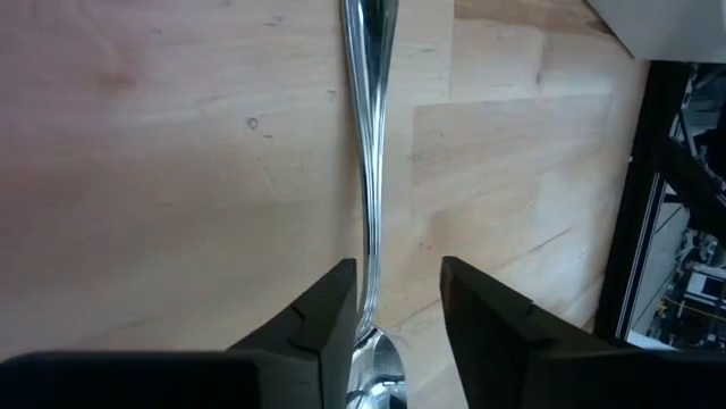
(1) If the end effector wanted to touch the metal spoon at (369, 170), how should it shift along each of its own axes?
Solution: 0.9 centimetres to the left; 2.7 centimetres up; 1.7 centimetres forward
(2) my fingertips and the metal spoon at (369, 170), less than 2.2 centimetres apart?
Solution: no
